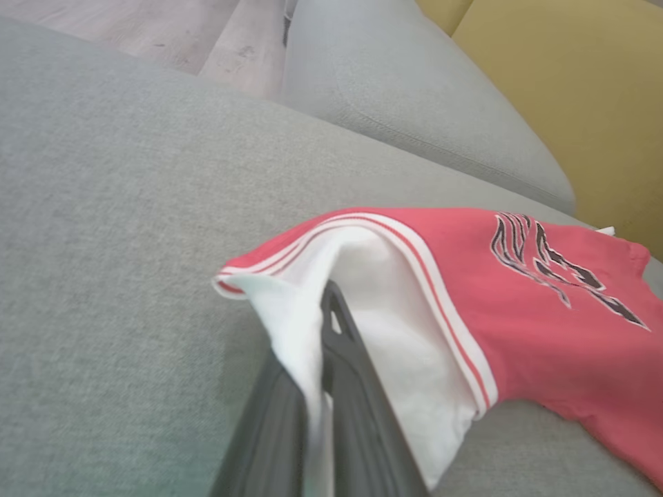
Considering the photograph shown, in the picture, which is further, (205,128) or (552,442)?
(205,128)

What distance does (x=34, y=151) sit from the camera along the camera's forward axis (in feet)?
0.558

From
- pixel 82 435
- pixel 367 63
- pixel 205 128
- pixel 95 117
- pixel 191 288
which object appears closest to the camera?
pixel 82 435

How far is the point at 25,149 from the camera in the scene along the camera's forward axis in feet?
0.554

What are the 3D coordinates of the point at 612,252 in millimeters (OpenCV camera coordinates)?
(306, 5, 373)

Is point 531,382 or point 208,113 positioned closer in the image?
point 531,382

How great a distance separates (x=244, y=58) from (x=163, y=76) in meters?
1.178

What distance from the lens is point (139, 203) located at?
0.570ft

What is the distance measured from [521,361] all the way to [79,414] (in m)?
0.199

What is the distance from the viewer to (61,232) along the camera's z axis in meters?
0.146

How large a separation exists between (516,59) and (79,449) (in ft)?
4.228

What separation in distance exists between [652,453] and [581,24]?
3.412 feet

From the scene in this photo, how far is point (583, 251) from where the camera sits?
0.345 meters

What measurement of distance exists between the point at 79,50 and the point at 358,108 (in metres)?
0.358

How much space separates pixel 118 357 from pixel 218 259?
0.065 meters

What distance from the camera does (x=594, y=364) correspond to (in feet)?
0.608

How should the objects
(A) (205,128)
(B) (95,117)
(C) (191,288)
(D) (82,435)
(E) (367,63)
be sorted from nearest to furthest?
(D) (82,435) → (C) (191,288) → (B) (95,117) → (A) (205,128) → (E) (367,63)

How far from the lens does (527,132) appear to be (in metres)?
0.723

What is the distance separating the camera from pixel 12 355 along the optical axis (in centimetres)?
11.1

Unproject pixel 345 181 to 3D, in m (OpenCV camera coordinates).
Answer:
(0.011, -0.052, 0.266)

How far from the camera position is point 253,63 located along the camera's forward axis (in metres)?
1.290

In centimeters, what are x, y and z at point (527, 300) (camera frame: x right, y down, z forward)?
(11.1, 3.0, 19.4)

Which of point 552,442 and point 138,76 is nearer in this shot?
point 552,442
